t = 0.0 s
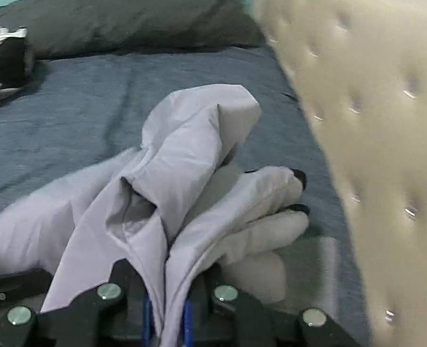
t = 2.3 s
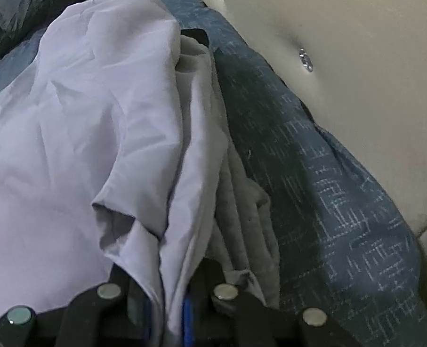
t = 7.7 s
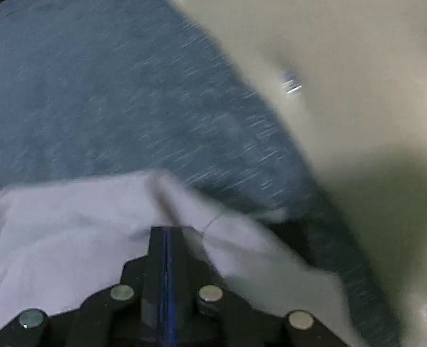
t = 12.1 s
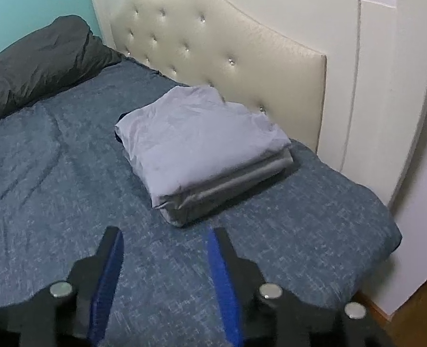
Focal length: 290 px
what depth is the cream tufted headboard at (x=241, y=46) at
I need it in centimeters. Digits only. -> 58.8
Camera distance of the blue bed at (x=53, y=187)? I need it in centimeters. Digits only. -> 61.2
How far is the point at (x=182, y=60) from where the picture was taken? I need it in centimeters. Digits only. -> 79.1
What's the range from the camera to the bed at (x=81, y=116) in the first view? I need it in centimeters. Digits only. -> 61.3
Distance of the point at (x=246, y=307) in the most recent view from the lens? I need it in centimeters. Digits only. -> 8.6
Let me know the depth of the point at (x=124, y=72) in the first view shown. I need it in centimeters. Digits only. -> 73.3
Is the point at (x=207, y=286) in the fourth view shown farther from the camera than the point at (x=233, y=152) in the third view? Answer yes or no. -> yes
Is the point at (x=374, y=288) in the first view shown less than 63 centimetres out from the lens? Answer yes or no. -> yes
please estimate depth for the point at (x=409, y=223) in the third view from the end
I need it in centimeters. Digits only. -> 16.7
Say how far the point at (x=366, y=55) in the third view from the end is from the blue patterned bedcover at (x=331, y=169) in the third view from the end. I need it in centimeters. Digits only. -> 8.7
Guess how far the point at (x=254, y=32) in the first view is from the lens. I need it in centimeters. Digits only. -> 76.0
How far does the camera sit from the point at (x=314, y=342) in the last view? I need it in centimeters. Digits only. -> 8.0
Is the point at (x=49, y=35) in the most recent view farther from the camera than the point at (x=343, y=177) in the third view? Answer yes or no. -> yes
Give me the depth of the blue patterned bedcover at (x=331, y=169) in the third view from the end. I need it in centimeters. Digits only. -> 19.8
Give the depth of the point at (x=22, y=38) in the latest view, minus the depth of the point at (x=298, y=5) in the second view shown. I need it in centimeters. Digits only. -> 73.0
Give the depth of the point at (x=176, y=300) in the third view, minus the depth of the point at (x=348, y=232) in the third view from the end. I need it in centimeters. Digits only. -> -8.8
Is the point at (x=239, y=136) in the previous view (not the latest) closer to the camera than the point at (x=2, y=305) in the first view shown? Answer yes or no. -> no
